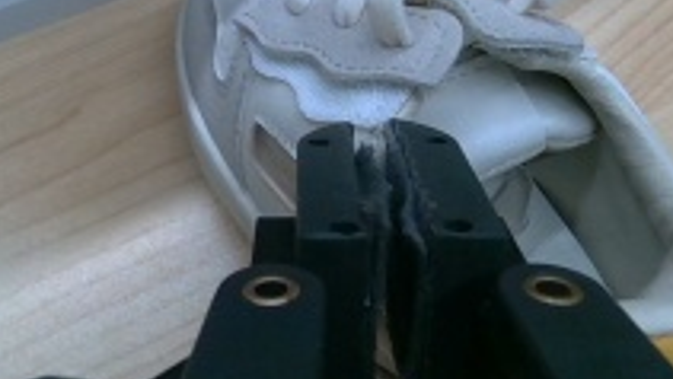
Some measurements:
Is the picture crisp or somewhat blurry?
The picture is somewhat blurry, with soft detail throughout.

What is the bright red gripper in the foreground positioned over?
The gripper is black, not bright red, and it is positioned over a pale shoe.

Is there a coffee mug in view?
No, there is no coffee mug in view.

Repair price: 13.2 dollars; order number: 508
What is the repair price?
13.2 dollars

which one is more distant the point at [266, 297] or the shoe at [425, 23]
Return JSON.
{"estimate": "shoe at [425, 23]"}

